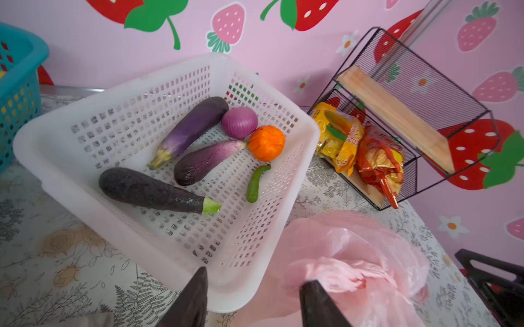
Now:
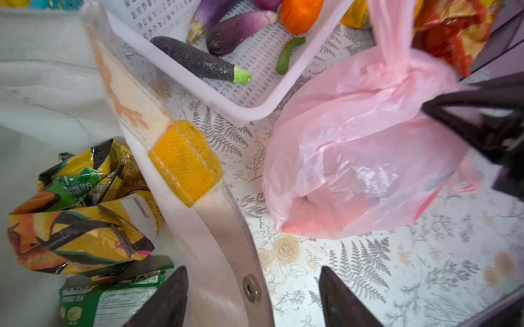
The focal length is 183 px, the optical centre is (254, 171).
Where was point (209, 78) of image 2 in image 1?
[173, 211]
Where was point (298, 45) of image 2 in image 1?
[265, 171]
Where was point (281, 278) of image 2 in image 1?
out of view
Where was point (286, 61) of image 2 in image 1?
[255, 191]
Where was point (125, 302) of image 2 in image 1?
out of view
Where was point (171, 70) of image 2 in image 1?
[128, 251]
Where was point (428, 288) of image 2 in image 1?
out of view
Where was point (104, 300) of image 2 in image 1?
out of view
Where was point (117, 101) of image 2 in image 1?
out of view
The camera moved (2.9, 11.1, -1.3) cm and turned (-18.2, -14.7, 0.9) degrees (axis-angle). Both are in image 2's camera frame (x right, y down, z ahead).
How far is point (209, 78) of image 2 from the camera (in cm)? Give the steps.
Match in image 1: (173, 211)
Lens distortion: small, but non-square pixels can throw off triangulation
Depth by eye ≈ 31.5 cm
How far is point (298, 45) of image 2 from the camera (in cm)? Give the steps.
Match in image 1: (265, 171)
Lens distortion: small, but non-square pixels can throw off triangulation
Depth by eye ≈ 35.3 cm
